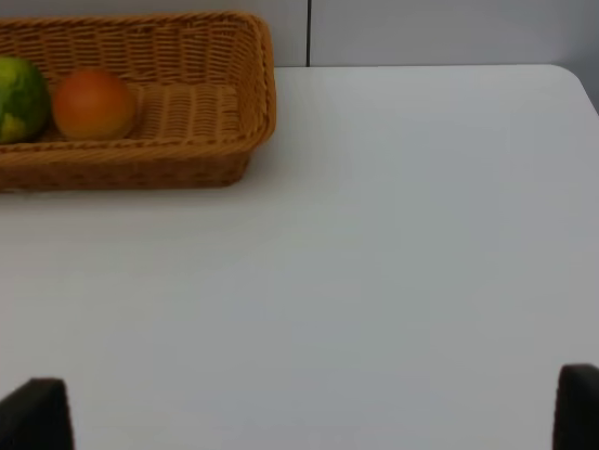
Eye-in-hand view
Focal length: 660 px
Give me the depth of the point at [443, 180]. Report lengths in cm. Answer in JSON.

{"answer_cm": 55.6}

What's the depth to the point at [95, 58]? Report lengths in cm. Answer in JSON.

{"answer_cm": 62.7}

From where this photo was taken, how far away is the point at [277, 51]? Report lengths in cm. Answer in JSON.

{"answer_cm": 66.4}

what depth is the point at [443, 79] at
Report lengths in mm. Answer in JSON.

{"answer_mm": 662}

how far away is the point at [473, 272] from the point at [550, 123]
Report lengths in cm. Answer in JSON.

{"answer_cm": 20.9}

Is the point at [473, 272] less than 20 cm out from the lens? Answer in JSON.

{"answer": false}

